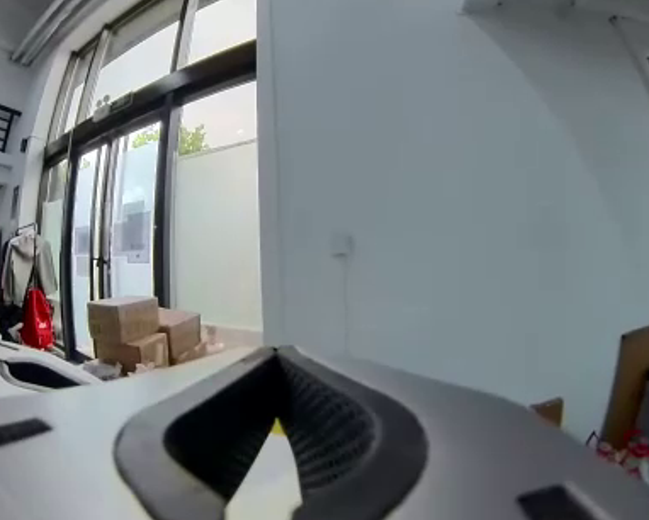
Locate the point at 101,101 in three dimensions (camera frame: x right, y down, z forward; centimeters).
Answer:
(-233.6, -165.0, 175.4)

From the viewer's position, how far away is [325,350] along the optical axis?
3.751ft

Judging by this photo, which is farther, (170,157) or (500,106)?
(170,157)

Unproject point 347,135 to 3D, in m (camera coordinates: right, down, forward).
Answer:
(0.119, -0.563, 1.095)

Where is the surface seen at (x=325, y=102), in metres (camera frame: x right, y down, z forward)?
(0.027, -0.753, 1.107)

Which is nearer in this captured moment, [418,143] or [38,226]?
[418,143]

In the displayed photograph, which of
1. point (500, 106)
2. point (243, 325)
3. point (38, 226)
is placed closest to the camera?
point (500, 106)

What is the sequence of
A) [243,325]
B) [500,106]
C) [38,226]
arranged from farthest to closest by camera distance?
[38,226] → [243,325] → [500,106]

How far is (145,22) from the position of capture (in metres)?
1.843

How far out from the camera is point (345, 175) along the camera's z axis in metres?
1.104

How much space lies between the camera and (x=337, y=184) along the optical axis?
1.113m

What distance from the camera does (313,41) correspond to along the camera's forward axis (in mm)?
1101

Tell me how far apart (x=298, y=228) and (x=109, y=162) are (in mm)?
2182

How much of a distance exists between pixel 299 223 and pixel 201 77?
5.015ft

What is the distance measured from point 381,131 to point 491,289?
808mm

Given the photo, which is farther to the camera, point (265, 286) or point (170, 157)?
point (170, 157)

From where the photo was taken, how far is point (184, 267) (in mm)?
1689

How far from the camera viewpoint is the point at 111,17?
1.874 m

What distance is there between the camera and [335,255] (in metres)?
1.125

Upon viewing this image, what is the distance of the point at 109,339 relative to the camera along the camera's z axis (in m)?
0.873

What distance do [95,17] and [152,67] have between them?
2.098 meters

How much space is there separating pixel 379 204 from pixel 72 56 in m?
5.428

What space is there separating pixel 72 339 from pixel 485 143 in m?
3.807
